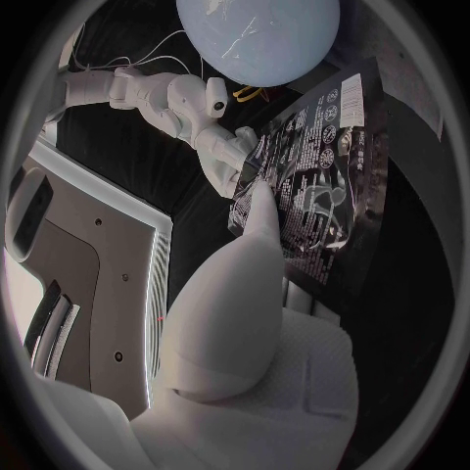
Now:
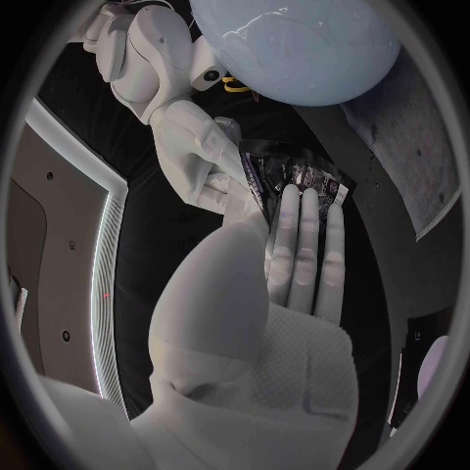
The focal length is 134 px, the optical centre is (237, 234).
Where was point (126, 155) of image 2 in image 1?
[166, 193]
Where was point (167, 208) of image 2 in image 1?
[211, 230]
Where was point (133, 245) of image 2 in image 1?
[182, 271]
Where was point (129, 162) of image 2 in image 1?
[170, 199]
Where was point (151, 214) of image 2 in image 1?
[196, 240]
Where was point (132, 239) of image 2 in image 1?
[181, 266]
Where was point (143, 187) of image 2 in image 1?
[186, 218]
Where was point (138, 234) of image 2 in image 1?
[186, 260]
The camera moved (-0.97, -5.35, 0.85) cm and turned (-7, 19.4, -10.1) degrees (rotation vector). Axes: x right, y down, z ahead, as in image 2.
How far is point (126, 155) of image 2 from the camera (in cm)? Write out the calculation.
Match in image 1: (166, 193)
Lens distortion: too large to triangulate
Depth by eye ≈ 94.8 cm
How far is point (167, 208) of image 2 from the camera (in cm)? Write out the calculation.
Match in image 1: (211, 230)
Lens distortion: too large to triangulate
Depth by eye ≈ 83.2 cm
